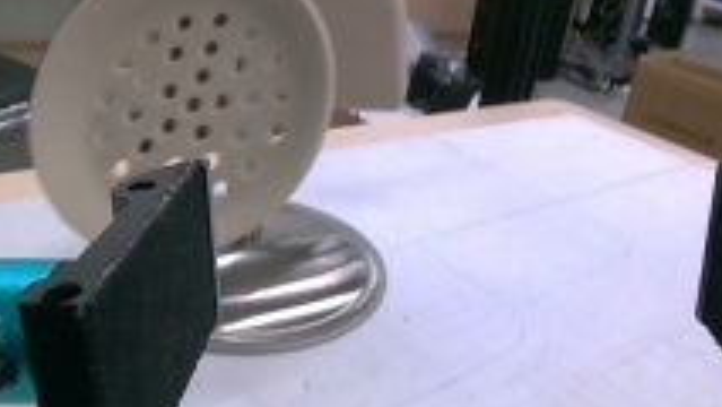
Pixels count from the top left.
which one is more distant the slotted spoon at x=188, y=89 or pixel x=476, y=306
Pixel x=476, y=306.
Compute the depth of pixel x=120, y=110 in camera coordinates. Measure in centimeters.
About 24.8 centimeters.
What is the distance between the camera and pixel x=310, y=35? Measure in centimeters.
About 24.9 centimeters.
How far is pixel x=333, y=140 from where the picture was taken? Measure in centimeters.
About 54.4 centimeters.
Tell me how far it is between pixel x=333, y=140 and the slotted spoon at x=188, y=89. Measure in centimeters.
About 29.7 centimeters.
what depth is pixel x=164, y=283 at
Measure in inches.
About 3.4 inches.
